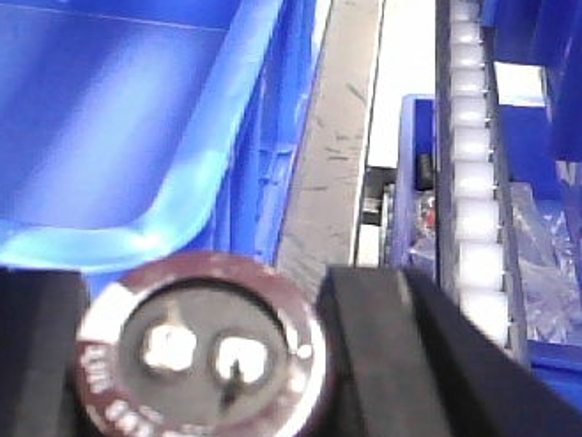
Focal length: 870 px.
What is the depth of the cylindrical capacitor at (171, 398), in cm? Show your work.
Actual size ≈ 2.5 cm
Edge pixels: (80, 398), (328, 398)
Size in pixels = 328 - 80 = 248 px
Depth = focal length × actual size / size in pixels = 870 × 2.5 / 248 = 8.8 cm
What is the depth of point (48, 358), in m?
0.094
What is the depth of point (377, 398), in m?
0.090
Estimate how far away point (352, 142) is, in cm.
50.6
